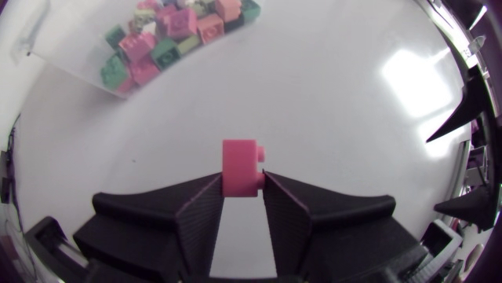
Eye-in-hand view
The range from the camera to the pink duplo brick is 94 mm.
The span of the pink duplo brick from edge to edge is 19 mm.
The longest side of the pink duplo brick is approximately 32 mm.
